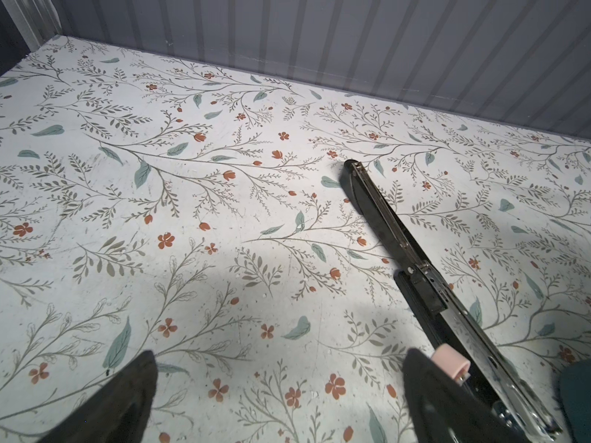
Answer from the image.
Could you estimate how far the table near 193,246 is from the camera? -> 24.4 cm
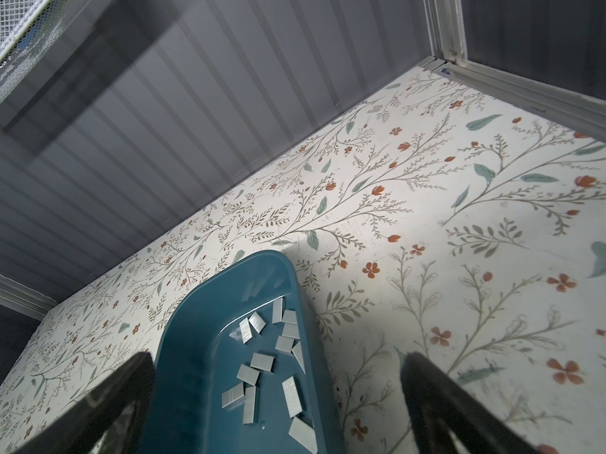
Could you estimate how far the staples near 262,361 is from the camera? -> 25.2 cm
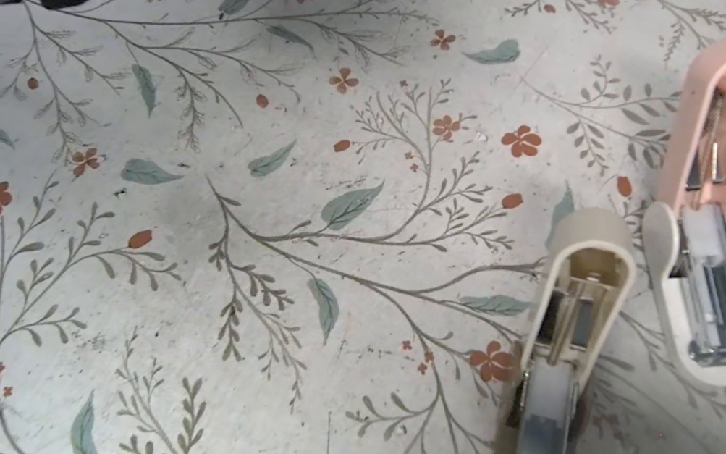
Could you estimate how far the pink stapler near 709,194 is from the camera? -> 17.4 cm
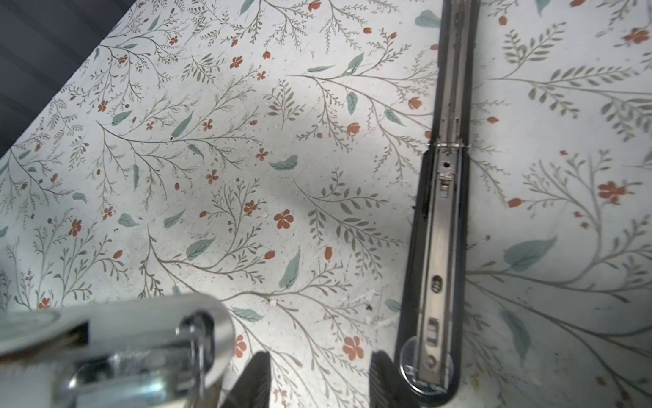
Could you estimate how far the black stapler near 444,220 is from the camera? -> 17.2 cm
